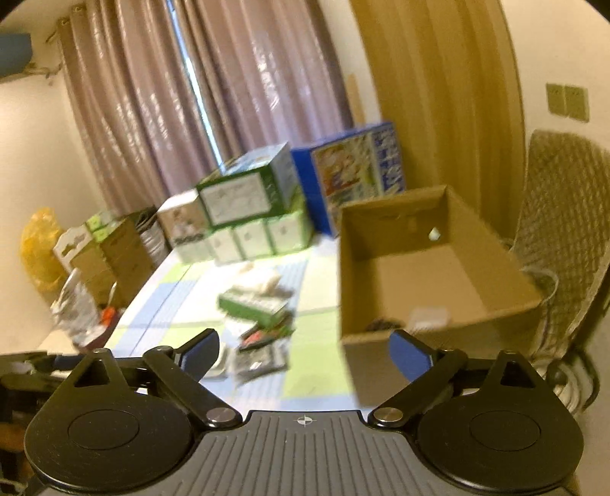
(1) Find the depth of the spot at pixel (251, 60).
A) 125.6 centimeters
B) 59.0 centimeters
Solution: A) 125.6 centimeters
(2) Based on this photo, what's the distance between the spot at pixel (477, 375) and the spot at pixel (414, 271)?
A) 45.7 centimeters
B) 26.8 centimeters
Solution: A) 45.7 centimeters
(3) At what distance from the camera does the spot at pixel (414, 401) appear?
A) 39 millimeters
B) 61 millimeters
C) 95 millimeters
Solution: B) 61 millimeters
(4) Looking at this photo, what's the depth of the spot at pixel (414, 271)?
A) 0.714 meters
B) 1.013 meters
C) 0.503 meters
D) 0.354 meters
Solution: C) 0.503 meters
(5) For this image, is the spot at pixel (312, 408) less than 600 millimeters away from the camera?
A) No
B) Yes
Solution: B) Yes
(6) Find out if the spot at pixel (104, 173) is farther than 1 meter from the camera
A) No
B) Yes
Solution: B) Yes
